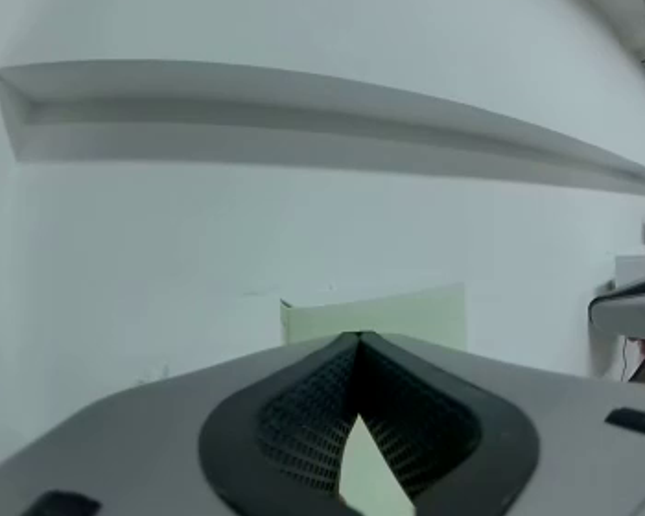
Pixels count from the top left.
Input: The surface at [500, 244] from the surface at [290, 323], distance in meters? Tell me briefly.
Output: I get 0.818 metres.
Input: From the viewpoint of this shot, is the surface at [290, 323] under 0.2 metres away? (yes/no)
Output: No.
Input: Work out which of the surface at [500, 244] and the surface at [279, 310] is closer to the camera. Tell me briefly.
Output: Looks like the surface at [279, 310].
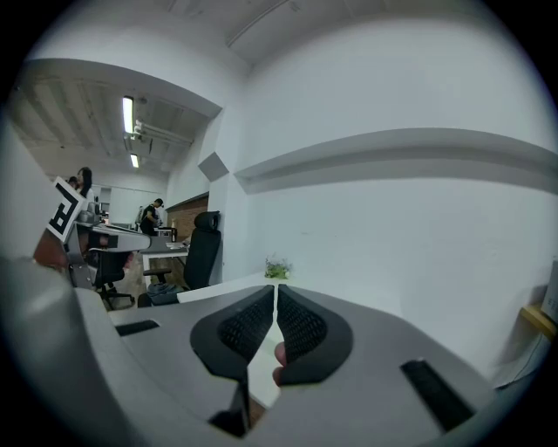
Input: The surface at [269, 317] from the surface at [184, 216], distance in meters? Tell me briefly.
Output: I get 3.266 metres.
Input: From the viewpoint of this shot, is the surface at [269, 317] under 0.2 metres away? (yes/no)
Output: Yes.
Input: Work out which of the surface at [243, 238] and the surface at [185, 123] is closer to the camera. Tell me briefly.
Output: Looks like the surface at [243, 238].
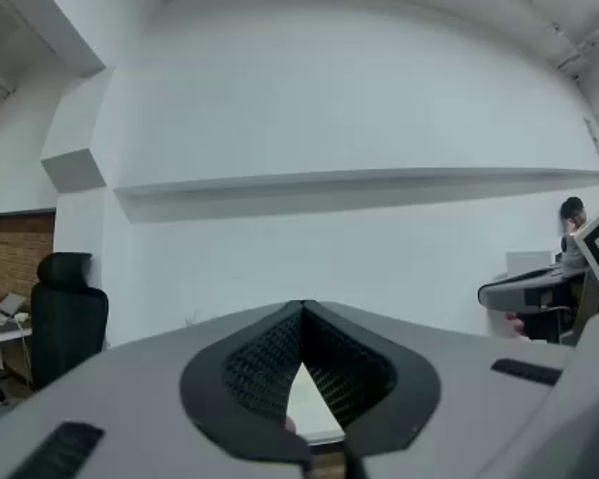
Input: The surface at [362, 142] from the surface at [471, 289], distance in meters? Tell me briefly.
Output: I get 1.036 metres.
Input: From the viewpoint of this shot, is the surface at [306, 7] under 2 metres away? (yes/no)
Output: Yes.
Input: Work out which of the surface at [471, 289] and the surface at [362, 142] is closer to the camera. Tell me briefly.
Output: Looks like the surface at [362, 142].
